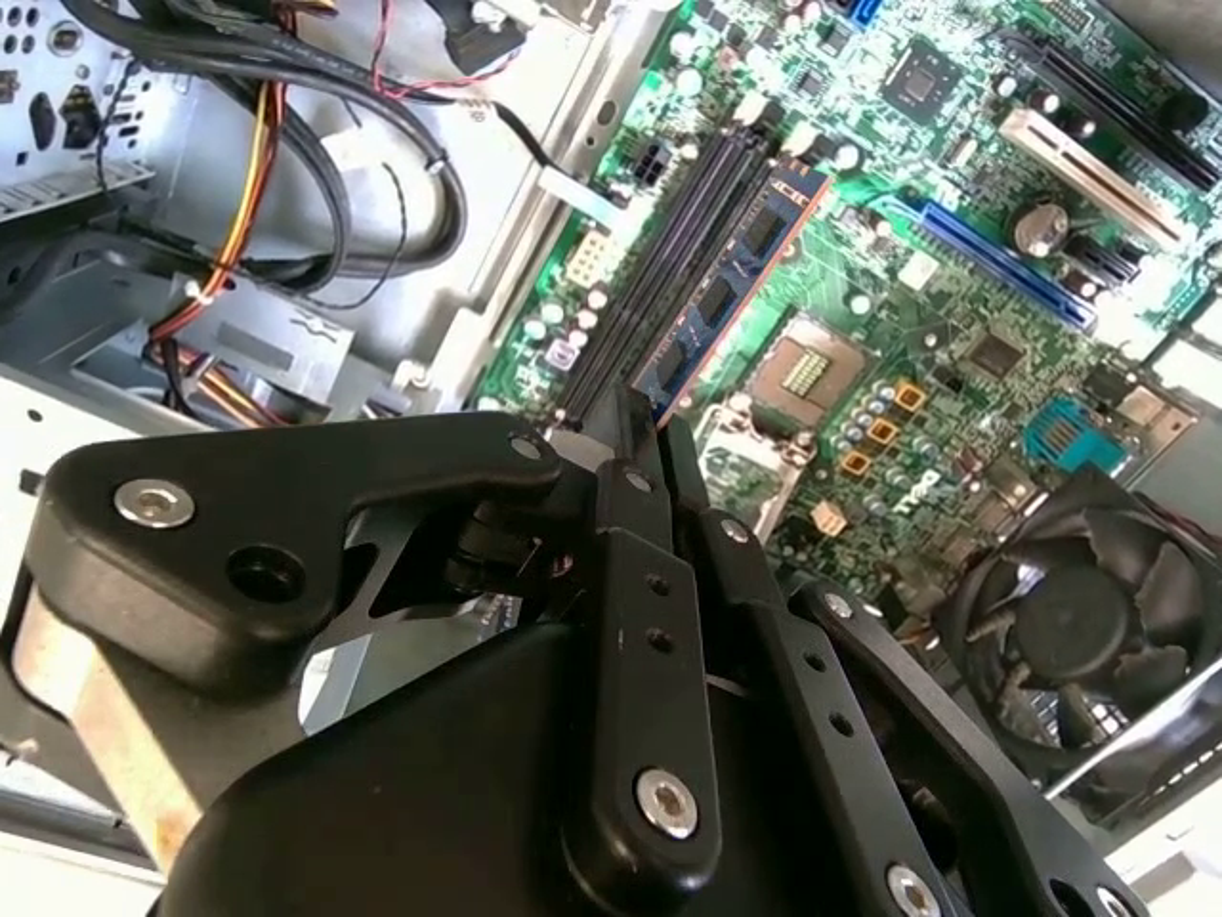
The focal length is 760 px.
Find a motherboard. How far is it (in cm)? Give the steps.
Pixel: (902, 243)
Edges: (622, 119), (1191, 419)
Size in the image = √((1191 - 622)² + (419 - 119)²) = 643 px
Actual size ≈ 25.3 cm
Distance from the camera = focal length · actual size / size in the image = 760 · 25.3 / 643 = 29.9 cm
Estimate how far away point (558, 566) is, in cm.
11.0
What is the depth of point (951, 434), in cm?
33.9
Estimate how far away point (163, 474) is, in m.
0.073
